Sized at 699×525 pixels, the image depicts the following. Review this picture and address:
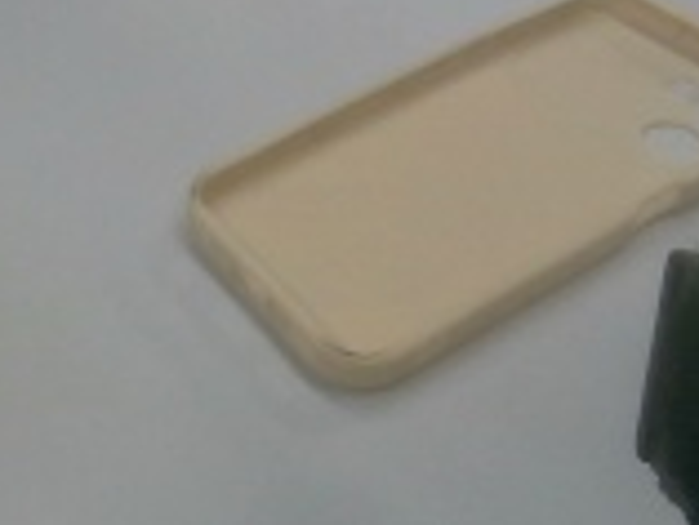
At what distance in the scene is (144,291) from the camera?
0.246m

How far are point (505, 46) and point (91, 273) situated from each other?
151 millimetres

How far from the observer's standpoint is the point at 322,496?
0.210 metres

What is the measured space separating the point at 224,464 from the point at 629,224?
0.123 m

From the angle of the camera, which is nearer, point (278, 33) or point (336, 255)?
point (336, 255)

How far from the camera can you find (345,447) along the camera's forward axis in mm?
218

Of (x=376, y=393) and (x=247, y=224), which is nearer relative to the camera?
(x=376, y=393)

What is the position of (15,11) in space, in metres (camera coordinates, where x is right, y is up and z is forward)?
(-0.120, 0.091, 0.332)

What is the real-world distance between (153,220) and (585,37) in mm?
153

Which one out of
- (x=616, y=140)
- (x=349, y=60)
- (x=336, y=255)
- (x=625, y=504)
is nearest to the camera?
(x=625, y=504)

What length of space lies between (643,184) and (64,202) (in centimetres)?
15.9

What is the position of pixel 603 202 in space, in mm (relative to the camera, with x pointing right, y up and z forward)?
(66, 16, 272)

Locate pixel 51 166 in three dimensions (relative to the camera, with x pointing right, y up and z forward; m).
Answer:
(-0.089, 0.028, 0.277)

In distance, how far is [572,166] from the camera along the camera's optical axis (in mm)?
281

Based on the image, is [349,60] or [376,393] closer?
[376,393]

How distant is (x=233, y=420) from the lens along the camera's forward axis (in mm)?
221

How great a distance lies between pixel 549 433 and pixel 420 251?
5.9 cm

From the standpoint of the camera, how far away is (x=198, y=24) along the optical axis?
1.074 ft

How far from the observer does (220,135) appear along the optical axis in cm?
28.8

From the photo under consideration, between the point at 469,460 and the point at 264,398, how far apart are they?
47mm

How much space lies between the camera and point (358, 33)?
12.76 inches

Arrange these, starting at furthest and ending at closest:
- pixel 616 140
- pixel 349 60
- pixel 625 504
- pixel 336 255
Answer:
pixel 349 60 > pixel 616 140 > pixel 336 255 > pixel 625 504

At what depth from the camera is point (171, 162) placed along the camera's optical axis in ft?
0.917
